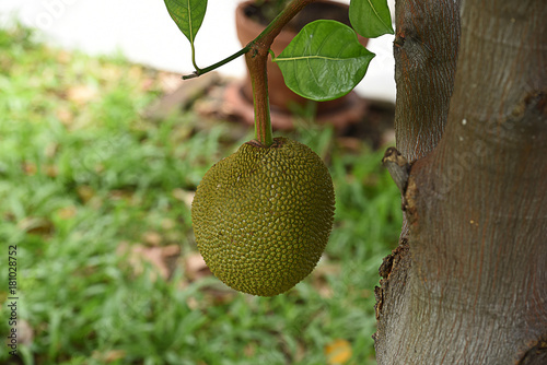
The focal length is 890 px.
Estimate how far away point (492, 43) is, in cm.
82.1
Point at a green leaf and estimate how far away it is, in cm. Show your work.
Position in the image: (324, 61)
Endpoints: (282, 72), (368, 50)
Apparent size = sqrt((368 - 282)^2 + (72 - 50)^2) = 89 px
Physical size ≈ 9.7 cm
Depth = focal length * physical size / apparent size = 890 * 9.7 / 89 = 97.0 cm
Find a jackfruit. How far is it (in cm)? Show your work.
Position in the image: (264, 216)
Endpoints: (234, 287), (295, 141)
Apparent size = sqrt((295 - 234)^2 + (287 - 141)^2) = 158 px
Physical size ≈ 19.6 cm
Depth = focal length * physical size / apparent size = 890 * 19.6 / 158 = 110.4 cm
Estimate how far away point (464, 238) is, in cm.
90.0
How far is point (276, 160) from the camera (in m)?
1.10
